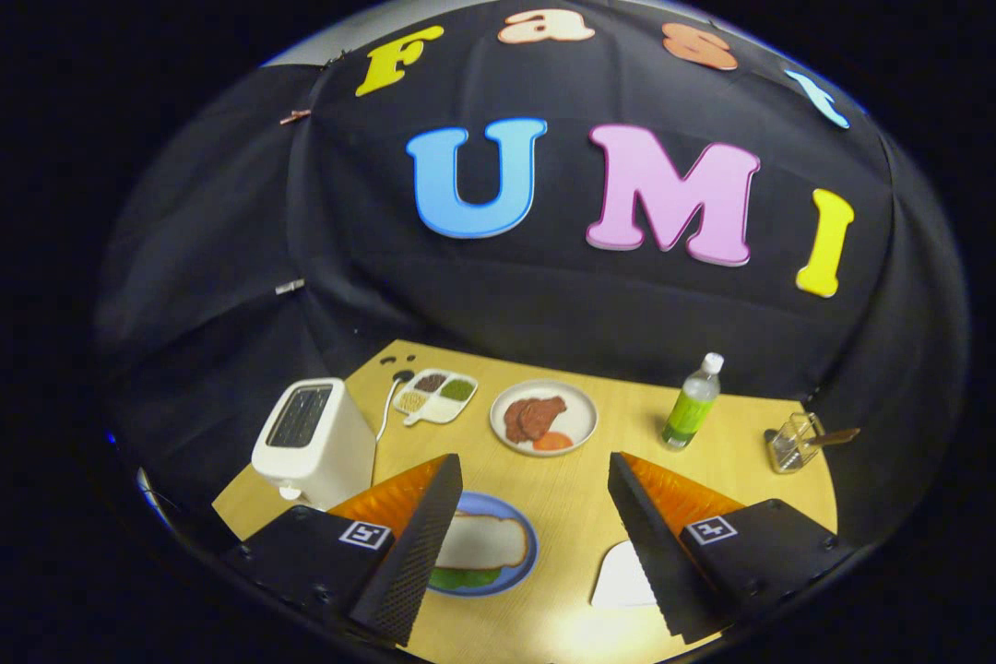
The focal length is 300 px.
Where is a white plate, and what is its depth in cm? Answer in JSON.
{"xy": [576, 420], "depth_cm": 56.9}
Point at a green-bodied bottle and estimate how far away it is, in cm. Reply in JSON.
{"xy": [699, 390], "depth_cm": 41.2}
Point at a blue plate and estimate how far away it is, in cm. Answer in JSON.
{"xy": [478, 503], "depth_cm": 37.3}
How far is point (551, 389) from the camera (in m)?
0.639
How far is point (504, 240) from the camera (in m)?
0.634
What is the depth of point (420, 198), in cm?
61.5
